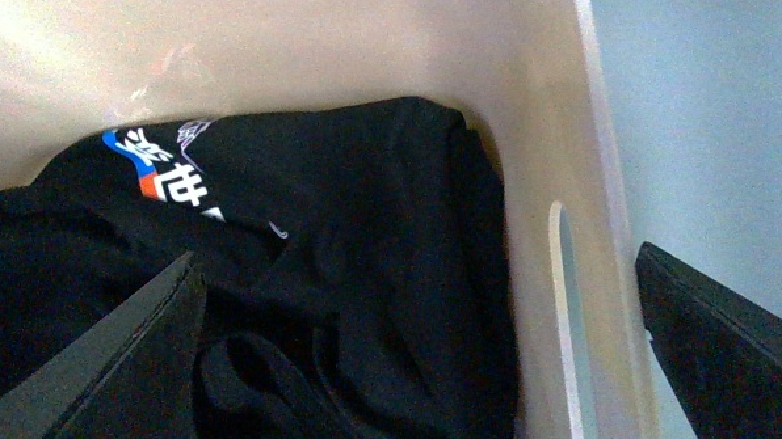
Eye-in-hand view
[request] What lateral offset do the fingertips have to make up to be aligned with the dark garment located at (357, 333) in centimeters? Tell me briefly.
[reply] Around 1.0 cm left.
[request] How far forward of the tool tip is the dark garment located at (357, 333), along the tool axis in centimeters? Tell me briefly.
[reply] Still 8.5 cm.
[request] Does the robot need to move its hand up or down, as its camera sees things, to point at the dark garment located at (357, 333)? Tell me briefly.
[reply] Down, toward the dark garment located at (357, 333).
